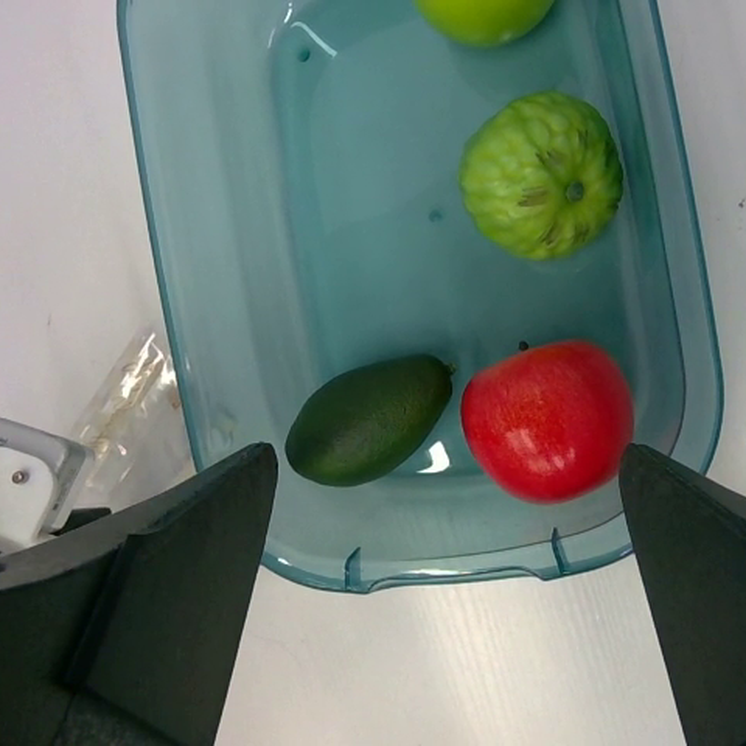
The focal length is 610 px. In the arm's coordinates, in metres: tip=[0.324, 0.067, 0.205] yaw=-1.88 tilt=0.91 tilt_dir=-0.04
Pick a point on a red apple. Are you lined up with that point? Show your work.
Red apple: at (547, 412)
Where the gripper would land if it went straight down: (536, 422)
Error right in the picture ≈ 0.005 m
Error up in the picture ≈ 0.004 m
Picture right, in the arm's axes = (cos(yaw), sin(yaw)) = (cos(-1.88), sin(-1.88)) = (-0.304, -0.953)
Picture up, in the arm's axes = (-sin(yaw), cos(yaw)) = (0.953, -0.304)
Move = error right × picture right + error up × picture up = 0.005 × (-0.304, -0.953) + 0.004 × (0.953, -0.304) = (0.002, -0.006) m
New position = tip + move = (0.324, 0.067) + (0.002, -0.006) = (0.326, 0.061) m
Distance to move = √(0.002² + (-0.006)²) = 0.006 m
Lined up (within 0.02 m)? 0.006 < 0.02, so yes
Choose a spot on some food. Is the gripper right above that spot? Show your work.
Food: at (541, 170)
Where the gripper would land if it went straight down: (536, 422)
Error right in the picture ≈ 0.004 m
Error up in the picture ≈ 0.107 m
Picture right, in the arm's axes = (cos(yaw), sin(yaw)) = (cos(-1.88), sin(-1.88)) = (-0.304, -0.953)
Picture up, in the arm's axes = (-sin(yaw), cos(yaw)) = (0.953, -0.304)
Move = error right × picture right + error up × picture up = 0.004 × (-0.304, -0.953) + 0.107 × (0.953, -0.304) = (0.101, -0.036) m
New position = tip + move = (0.324, 0.067) + (0.101, -0.036) = (0.425, 0.031) m
Distance to move = √(0.101² + (-0.036)²) = 0.107 m
Lined up (within 0.02 m)? 0.107 ≥ 0.02, so no
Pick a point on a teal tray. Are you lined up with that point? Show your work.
Teal tray: at (302, 128)
Where the gripper would land if it went straight down: (536, 422)
Error right in the picture ≈ -0.155 m
Error up in the picture ≈ 0.173 m
Picture right, in the arm's axes = (cos(yaw), sin(yaw)) = (cos(-1.88), sin(-1.88)) = (-0.304, -0.953)
Picture up, in the arm's axes = (-sin(yaw), cos(yaw)) = (0.953, -0.304)
Move = error right × picture right + error up × picture up = -0.155 × (-0.304, -0.953) + 0.173 × (0.953, -0.304) = (0.212, 0.095) m
New position = tip + move = (0.324, 0.067) + (0.212, 0.095) = (0.536, 0.162) m
Distance to move = √(0.212² + 0.095²) = 0.232 m
Lined up (within 0.02 m)? 0.232 ≥ 0.02, so no
